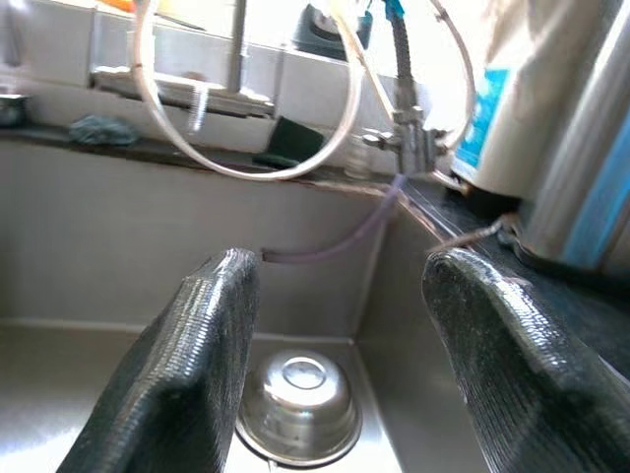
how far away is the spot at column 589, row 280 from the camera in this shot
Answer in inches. Roughly 11.7 inches.
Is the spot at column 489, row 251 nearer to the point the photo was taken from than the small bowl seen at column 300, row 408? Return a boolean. True
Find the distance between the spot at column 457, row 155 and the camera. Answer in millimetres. Roughly 478 millimetres.
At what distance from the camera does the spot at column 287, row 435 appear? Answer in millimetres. Roughly 389 millimetres.
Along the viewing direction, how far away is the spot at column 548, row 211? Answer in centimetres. Roughly 30.6 centimetres.
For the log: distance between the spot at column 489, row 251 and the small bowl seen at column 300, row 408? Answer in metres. Roughly 0.238 metres.
